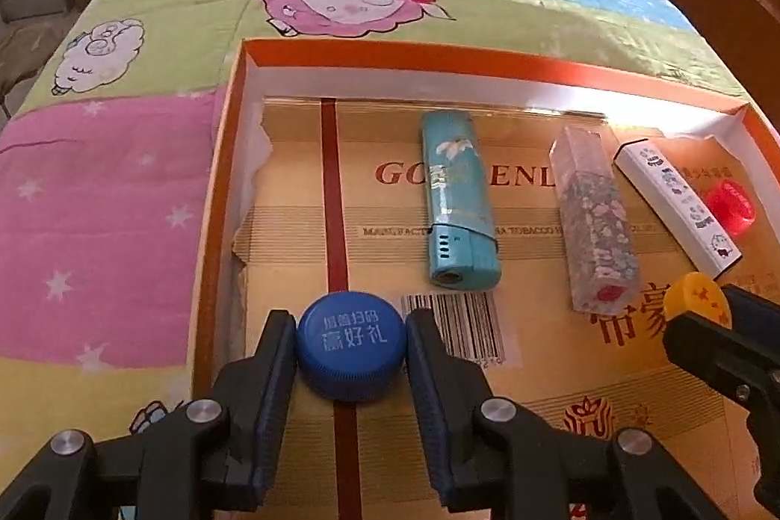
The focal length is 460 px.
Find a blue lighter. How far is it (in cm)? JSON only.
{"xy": [462, 247], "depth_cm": 14.1}
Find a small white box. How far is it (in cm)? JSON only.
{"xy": [712, 250], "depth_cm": 15.1}
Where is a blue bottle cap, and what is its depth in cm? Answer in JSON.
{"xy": [350, 338], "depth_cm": 11.5}
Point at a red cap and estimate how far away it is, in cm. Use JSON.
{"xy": [724, 199], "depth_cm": 17.7}
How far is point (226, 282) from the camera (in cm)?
13.5
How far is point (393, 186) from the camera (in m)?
0.173
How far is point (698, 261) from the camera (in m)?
0.156
